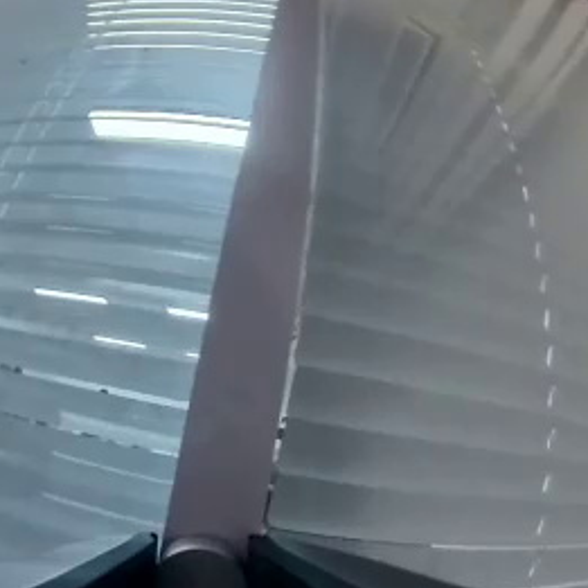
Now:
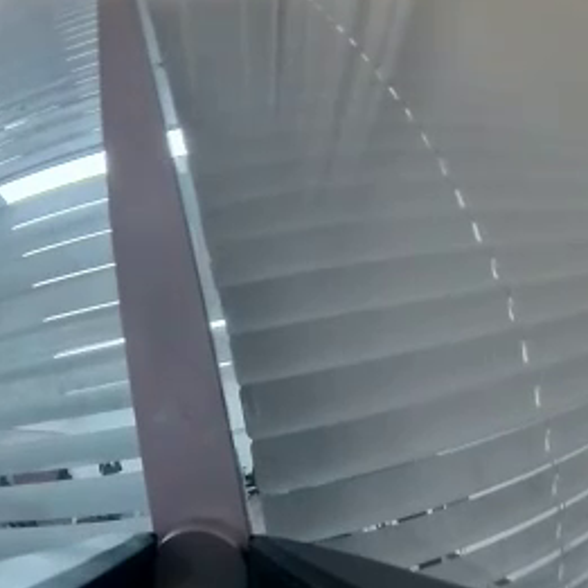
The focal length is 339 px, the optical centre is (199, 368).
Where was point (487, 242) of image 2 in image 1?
[554, 368]
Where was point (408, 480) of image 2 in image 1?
[397, 559]
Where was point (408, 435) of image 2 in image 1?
[415, 518]
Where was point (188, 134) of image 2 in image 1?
[320, 145]
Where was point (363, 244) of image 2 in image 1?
[444, 321]
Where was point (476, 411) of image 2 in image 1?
[481, 519]
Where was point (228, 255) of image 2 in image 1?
[316, 280]
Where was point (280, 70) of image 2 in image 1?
[424, 119]
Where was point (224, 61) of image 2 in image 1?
[373, 88]
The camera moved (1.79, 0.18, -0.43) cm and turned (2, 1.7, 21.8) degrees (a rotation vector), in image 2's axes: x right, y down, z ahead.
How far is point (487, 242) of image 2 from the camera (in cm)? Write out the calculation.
Same point in image 1: (554, 368)
Lens distortion: too large to triangulate
Estimated depth ~ 14.5 cm
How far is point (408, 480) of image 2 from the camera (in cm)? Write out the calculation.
Same point in image 1: (397, 559)
Lens distortion: too large to triangulate
Estimated depth ~ 12.8 cm
